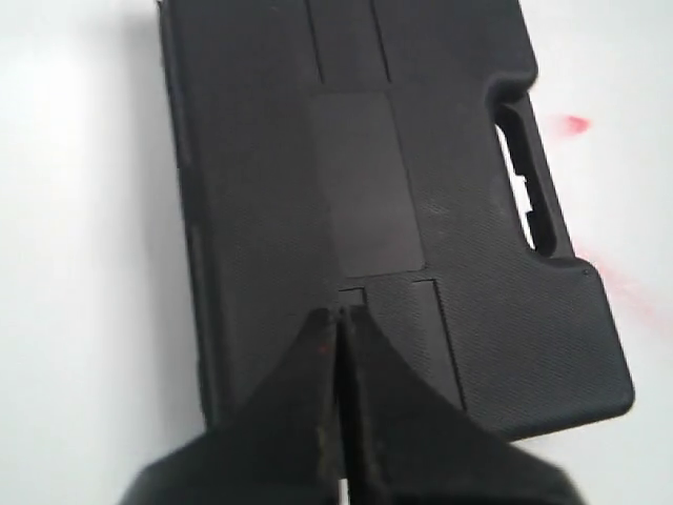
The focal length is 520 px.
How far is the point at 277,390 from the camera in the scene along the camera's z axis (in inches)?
3.16

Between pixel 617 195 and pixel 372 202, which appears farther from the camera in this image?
pixel 617 195

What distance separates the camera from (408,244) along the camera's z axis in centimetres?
25.8

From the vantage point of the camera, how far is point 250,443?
63 mm

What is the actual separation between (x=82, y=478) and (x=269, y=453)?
0.772 feet

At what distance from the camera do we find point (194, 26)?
259 mm

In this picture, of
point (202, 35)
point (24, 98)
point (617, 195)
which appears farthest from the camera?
point (617, 195)

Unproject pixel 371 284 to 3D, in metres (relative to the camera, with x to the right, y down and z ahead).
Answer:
(0.018, 0.027, 0.248)

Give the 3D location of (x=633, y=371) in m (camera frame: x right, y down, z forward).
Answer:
(0.191, 0.091, 0.334)

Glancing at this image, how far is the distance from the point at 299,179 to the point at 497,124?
5.34 inches

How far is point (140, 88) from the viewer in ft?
0.990

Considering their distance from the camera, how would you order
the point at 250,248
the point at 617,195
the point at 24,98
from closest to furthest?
the point at 250,248
the point at 24,98
the point at 617,195

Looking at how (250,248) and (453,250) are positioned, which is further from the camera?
(453,250)

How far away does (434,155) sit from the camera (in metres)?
0.274

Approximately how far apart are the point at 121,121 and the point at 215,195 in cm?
9.5

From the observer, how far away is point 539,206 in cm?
29.3

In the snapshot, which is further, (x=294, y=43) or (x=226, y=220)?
(x=294, y=43)

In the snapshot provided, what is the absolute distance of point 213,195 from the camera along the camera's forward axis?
0.240 metres

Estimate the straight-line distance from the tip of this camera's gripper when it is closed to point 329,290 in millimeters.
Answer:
123

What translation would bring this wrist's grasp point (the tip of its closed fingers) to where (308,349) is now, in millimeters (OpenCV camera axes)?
(-6, -10, -25)

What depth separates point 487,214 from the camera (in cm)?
27.2

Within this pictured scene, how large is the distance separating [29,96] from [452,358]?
0.859ft

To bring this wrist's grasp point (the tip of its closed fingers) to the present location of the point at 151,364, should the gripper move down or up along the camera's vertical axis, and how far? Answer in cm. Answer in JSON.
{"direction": "down", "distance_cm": 3.7}

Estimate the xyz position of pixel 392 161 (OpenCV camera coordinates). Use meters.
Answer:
(0.030, -0.035, 0.268)

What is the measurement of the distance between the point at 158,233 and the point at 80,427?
0.102m

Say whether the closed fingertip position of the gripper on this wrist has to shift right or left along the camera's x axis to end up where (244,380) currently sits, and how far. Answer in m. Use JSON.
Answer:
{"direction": "left", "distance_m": 0.040}

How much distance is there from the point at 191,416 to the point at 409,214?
0.492ft
